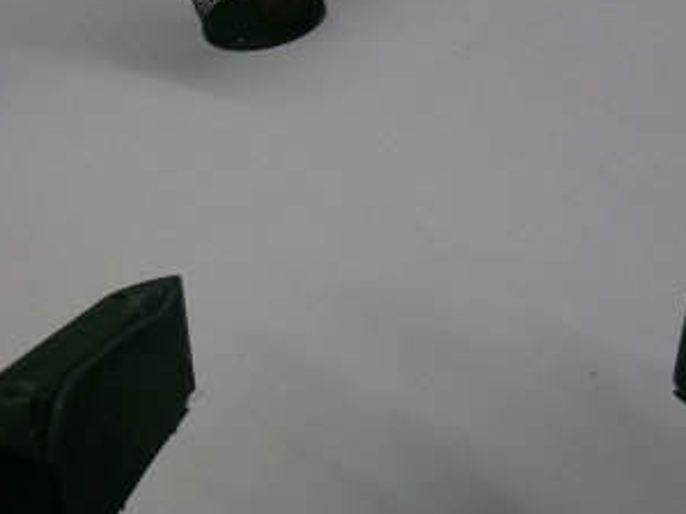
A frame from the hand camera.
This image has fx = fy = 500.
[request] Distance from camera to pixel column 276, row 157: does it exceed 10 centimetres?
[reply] Yes.
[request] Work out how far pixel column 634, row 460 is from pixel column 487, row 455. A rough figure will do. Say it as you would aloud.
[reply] Four centimetres.
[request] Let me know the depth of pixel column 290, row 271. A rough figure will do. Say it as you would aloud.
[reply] Nineteen centimetres.
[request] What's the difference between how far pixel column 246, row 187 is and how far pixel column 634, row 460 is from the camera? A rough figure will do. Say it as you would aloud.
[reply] Ten centimetres.
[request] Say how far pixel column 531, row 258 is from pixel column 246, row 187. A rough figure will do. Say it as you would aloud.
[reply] Thirteen centimetres.
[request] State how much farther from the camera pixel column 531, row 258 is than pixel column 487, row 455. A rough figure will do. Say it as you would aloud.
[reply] Four centimetres.
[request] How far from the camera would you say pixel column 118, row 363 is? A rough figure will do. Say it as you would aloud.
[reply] Seven centimetres.
